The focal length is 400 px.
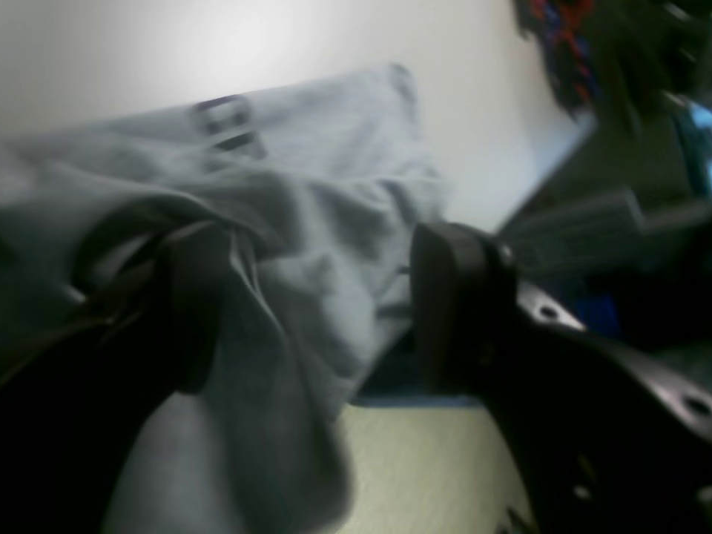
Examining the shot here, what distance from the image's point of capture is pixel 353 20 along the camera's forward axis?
1.125 ft

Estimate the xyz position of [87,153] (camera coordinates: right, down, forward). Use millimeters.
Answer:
(-123, -52, 177)

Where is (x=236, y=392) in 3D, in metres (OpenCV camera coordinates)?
(-0.059, 0.062, 0.196)

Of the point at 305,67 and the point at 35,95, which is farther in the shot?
the point at 305,67

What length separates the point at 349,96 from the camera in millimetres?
310

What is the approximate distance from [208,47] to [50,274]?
160mm

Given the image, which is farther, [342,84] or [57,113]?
[342,84]

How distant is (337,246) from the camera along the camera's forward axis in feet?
0.808

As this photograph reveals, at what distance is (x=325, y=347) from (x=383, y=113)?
0.205m

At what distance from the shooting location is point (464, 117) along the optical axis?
42.7cm

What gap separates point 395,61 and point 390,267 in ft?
0.682

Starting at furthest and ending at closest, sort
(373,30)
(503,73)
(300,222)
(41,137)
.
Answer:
(503,73) > (373,30) > (300,222) > (41,137)

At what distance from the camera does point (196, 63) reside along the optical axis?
0.227 metres

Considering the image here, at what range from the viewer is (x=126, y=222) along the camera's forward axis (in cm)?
17.6

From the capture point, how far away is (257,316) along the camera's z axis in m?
0.203

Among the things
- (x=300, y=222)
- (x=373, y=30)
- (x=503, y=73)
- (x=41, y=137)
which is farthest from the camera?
(x=503, y=73)

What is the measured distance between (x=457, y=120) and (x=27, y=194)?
0.372 meters

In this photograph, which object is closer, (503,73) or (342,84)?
(342,84)

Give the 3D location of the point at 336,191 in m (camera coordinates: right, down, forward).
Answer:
(-0.013, -0.047, 0.252)

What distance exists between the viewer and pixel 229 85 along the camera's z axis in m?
0.240

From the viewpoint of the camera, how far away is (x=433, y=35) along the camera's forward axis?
0.430m

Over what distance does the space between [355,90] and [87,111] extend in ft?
0.640

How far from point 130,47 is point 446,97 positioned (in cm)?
30.0
